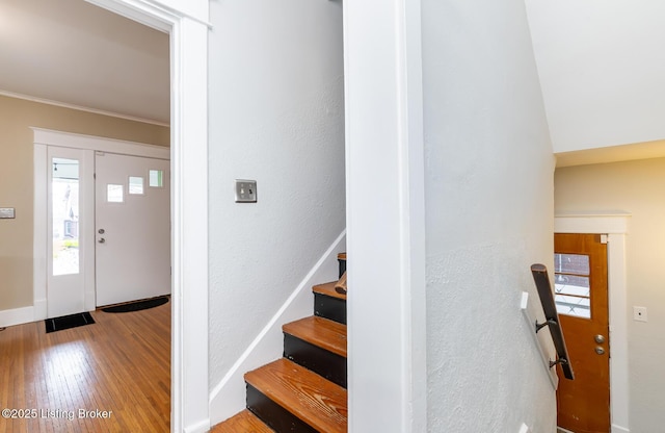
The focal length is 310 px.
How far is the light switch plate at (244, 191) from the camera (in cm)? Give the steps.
Opposite edges: (246, 179), (246, 203)
Actual size ≈ 11.2 cm
Size in the image = 203 - 179 = 24 px
Depth = focal length · actual size / size in the image = 310 · 11.2 / 24 = 144.7 cm
